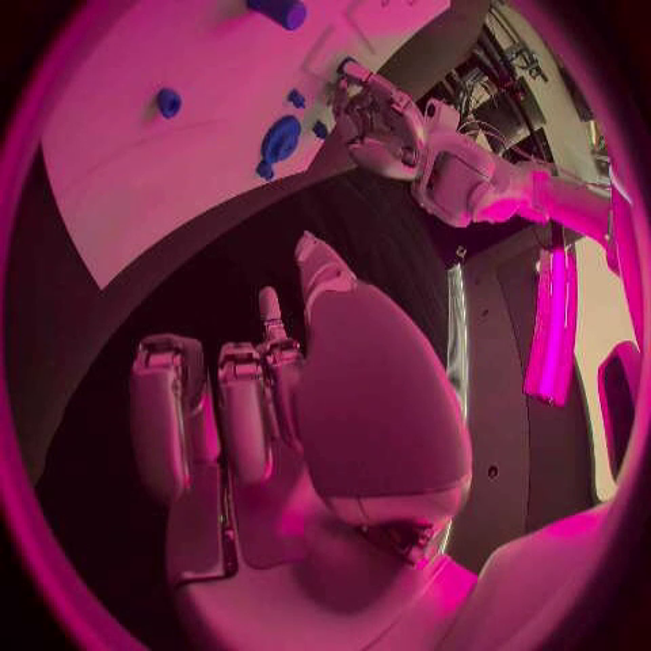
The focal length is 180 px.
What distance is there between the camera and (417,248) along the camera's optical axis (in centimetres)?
176.8

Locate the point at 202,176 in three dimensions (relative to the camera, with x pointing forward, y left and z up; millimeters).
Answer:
(150, 129, 129)

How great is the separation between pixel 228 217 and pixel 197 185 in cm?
14.1

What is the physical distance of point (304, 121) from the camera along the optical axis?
0.205 meters

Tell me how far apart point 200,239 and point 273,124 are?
0.599 ft

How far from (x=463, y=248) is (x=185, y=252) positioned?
318.5 cm

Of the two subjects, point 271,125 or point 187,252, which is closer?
point 271,125

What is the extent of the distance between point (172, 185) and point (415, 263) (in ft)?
6.284

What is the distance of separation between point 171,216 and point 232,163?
0.087 metres

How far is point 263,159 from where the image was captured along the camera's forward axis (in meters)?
0.211

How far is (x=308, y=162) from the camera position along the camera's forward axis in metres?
0.331

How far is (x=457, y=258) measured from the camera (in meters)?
2.305

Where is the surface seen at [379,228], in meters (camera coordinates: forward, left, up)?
(1.345, -0.460, 0.618)

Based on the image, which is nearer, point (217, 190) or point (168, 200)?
point (168, 200)

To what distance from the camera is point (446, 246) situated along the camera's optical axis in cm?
231.0

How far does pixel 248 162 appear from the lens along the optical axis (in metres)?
0.195

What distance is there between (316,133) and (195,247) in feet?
0.818

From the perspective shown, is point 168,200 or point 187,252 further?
point 187,252

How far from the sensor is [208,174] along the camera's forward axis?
0.154 metres

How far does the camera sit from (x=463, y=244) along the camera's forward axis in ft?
7.134

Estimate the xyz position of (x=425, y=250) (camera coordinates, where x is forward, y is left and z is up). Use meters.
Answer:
(1.946, -1.259, 0.728)
